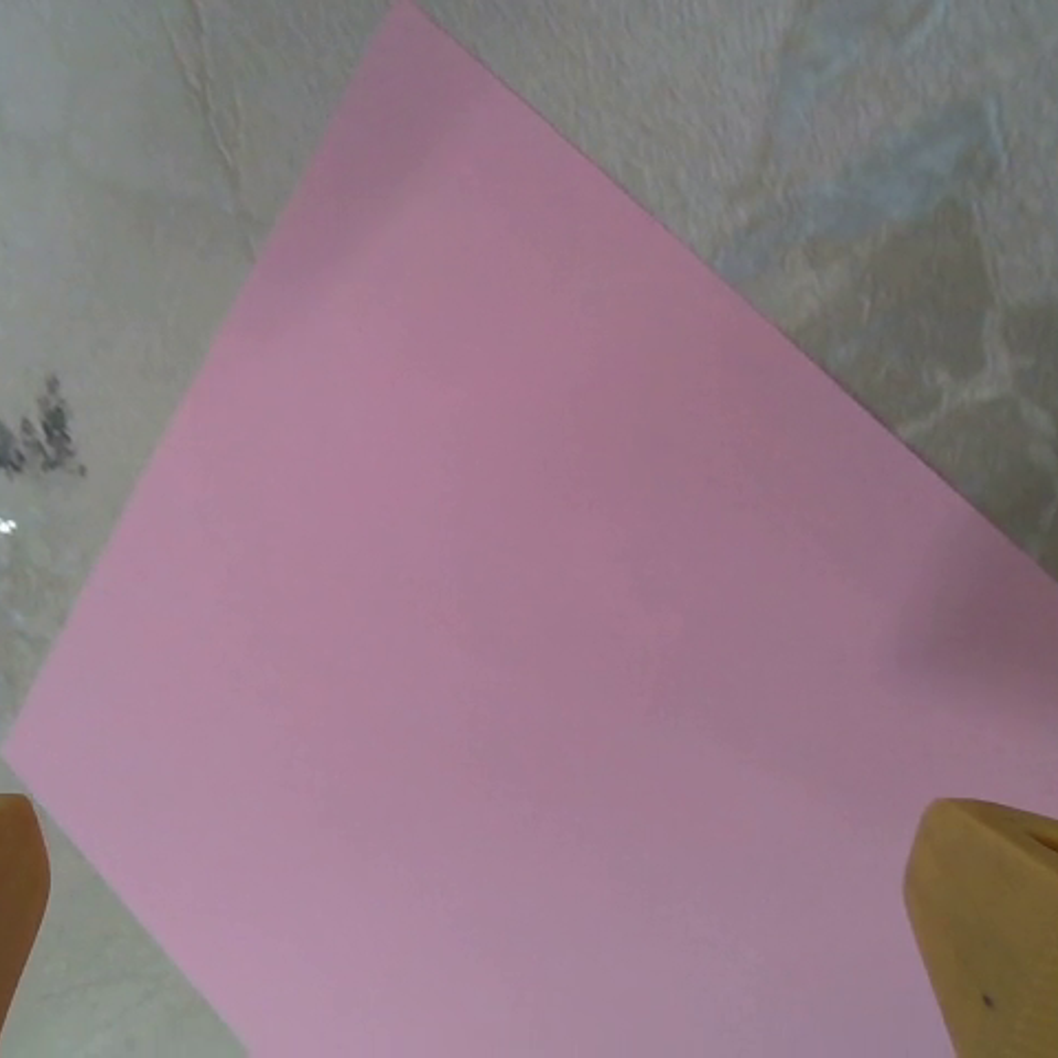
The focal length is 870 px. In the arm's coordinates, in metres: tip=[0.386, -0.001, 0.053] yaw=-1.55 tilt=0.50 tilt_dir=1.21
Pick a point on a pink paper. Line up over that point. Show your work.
Pink paper: at (525, 666)
Where the gripper would land: (606, 676)
Offset right in the picture: about -0.013 m
Offset up in the picture: about -0.001 m
Picture right, in the arm's axes = (cos(yaw), sin(yaw)) = (cos(-1.55), sin(-1.55)) = (0.021, -1.000)
Picture up, in the arm's axes = (-sin(yaw), cos(yaw)) = (1.000, 0.021)
Move = offset right * picture right + offset up * picture up = -0.013 * (0.021, -1.000) + (-0.001) * (1.000, 0.021) = (-0.001, 0.013) m
Goal = tip + move = (0.386, -0.001) + (-0.001, 0.013) = (0.385, 0.012) m
Length of the move = sqrt((-0.001)^2 + 0.013^2) = 0.013 m
Lined up to begin with (within 0.02 m)? 0.013 < 0.02, so yes
